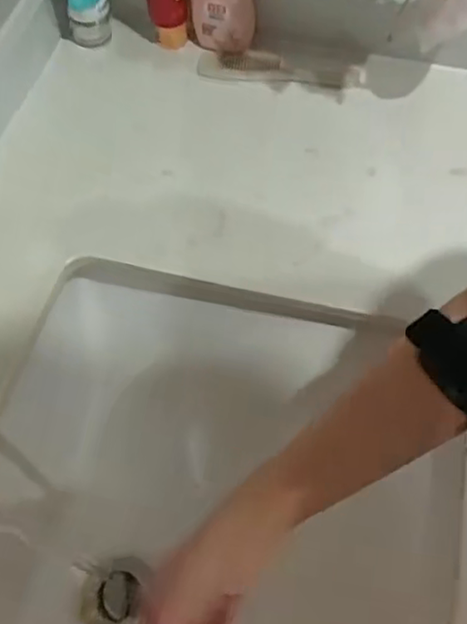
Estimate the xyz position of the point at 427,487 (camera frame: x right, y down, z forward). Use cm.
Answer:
(12.0, 10.8, 39.9)

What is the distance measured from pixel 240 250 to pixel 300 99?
0.557 ft

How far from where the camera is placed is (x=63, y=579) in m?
0.511

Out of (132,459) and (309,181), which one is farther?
(132,459)

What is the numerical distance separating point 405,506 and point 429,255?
0.183 m

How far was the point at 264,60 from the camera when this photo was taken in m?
0.596

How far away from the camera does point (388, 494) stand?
405mm

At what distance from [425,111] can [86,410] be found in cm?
39.8

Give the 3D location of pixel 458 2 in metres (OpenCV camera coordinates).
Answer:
(0.160, -0.220, 0.443)

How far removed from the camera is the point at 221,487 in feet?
1.915

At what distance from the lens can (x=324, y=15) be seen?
0.558m

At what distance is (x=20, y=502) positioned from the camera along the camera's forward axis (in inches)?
19.80

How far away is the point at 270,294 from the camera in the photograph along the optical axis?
0.471 meters

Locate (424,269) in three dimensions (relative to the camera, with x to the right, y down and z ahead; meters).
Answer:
(0.141, -0.032, 0.472)

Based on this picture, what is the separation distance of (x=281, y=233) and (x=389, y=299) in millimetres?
97

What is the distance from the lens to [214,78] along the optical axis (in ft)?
1.882

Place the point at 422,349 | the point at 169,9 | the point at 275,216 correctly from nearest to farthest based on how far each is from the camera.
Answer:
the point at 422,349 < the point at 275,216 < the point at 169,9

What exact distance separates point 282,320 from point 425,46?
240 millimetres

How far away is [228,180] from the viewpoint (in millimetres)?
517

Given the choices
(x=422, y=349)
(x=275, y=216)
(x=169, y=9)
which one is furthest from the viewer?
(x=169, y=9)

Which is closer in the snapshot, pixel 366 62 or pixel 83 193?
pixel 83 193

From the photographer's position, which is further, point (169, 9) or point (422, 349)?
point (169, 9)

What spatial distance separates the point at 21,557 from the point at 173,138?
13.76 inches
